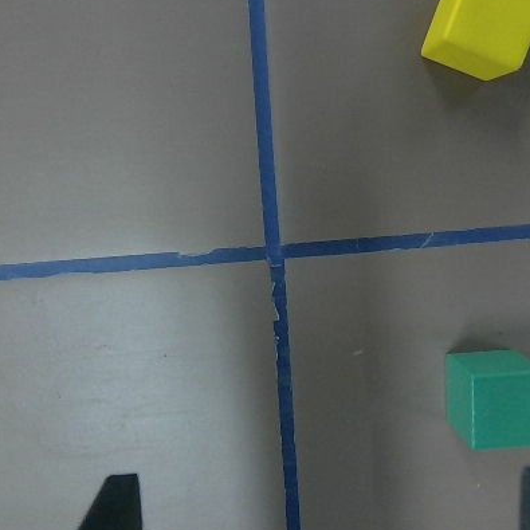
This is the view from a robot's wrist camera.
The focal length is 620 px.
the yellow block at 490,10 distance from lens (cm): 35.1
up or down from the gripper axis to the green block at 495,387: down
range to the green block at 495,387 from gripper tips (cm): 25.3
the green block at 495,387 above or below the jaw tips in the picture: above
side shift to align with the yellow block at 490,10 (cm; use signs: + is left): -10.6
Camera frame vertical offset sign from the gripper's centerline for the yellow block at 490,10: up
